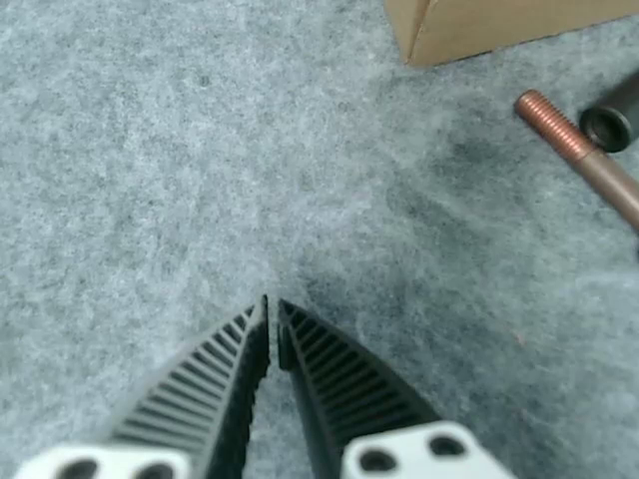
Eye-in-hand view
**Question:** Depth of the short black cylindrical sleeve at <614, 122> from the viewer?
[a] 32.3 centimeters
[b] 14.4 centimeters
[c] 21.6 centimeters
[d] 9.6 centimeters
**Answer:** b

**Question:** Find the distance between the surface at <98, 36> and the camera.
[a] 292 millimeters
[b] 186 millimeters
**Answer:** b

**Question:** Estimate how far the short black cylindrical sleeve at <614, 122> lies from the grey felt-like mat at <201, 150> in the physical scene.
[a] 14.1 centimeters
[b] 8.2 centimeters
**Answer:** a

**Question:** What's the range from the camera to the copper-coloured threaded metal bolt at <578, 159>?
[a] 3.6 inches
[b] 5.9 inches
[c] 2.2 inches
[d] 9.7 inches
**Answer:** b

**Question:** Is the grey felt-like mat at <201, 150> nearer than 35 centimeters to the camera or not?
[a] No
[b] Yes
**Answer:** b

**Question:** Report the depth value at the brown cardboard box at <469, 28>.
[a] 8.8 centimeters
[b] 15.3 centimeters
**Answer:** b

